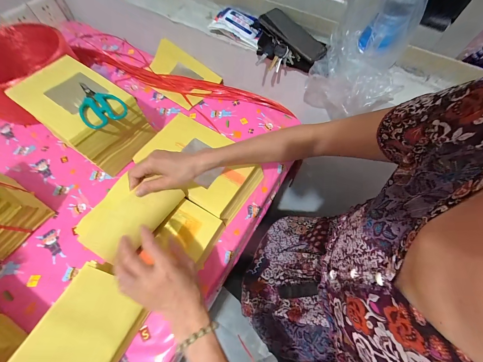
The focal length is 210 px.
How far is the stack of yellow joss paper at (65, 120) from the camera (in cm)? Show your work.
Edges: (34, 72), (134, 155)
Actual span ≈ 31.2 cm
Span in the image = √((134 − 34)² + (155 − 72)²) = 130 px
Depth = focal length × actual span ÷ span in the image = 210 × 31.2 ÷ 130 = 50.4 cm
